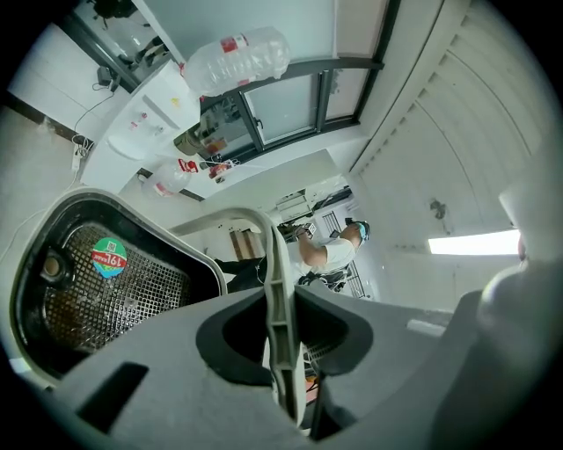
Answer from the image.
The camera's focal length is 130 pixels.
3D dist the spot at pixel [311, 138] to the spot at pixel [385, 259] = 2.82 m
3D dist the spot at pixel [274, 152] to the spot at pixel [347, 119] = 1.27 m
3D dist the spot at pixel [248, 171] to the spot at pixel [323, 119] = 1.19 m
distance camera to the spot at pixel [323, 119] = 1.41 m
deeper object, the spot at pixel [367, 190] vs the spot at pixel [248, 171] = The spot at pixel [367, 190]
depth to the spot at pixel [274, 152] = 1.68 m
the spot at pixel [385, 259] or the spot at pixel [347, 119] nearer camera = The spot at pixel [347, 119]
